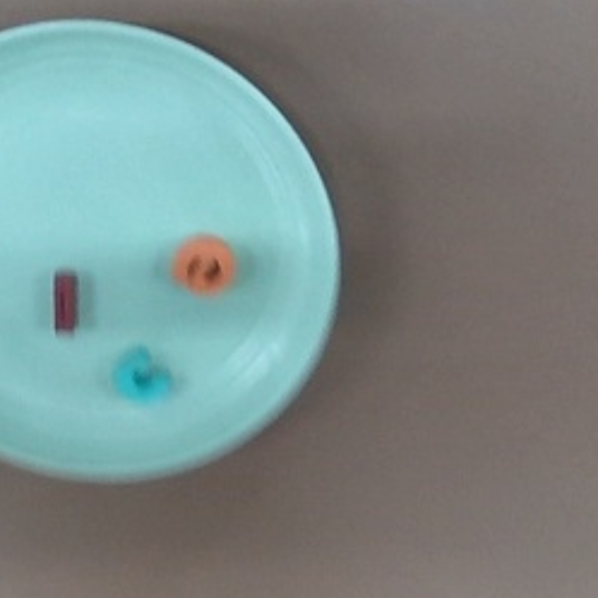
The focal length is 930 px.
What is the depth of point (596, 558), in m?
0.455
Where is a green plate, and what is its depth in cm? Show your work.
Pixel: (66, 145)
Opposite edges: (93, 22), (93, 479)
Size in the image = 479 - 22 = 457 px
Real size ~ 19.6 cm
Distance = focal length * real size / size in the image = 930 * 19.6 / 457 = 39.9 cm
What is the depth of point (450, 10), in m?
0.357
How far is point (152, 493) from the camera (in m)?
0.448
